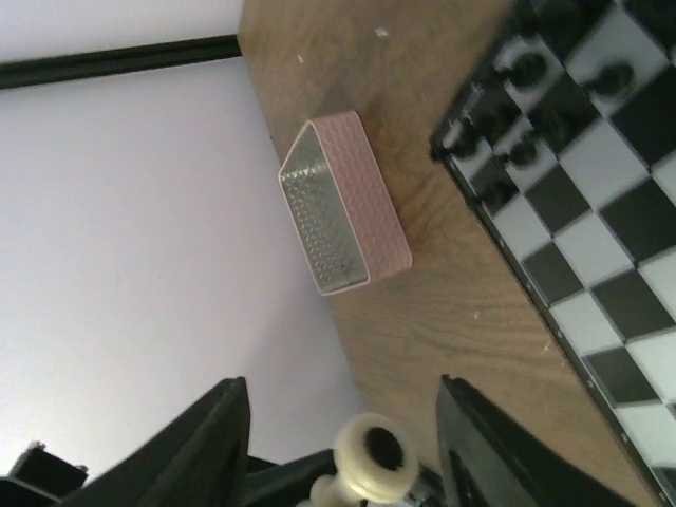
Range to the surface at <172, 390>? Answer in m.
Its depth is about 0.663 meters.
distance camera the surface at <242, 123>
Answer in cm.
Maybe 74.9 centimeters.
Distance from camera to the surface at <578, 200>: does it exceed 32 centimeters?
No
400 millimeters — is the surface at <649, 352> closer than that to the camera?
Yes
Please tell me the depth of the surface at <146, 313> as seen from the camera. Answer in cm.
I'd estimate 66.3 centimeters.
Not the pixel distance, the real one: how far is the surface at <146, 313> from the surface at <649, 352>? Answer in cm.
Close to 65.5 centimeters.
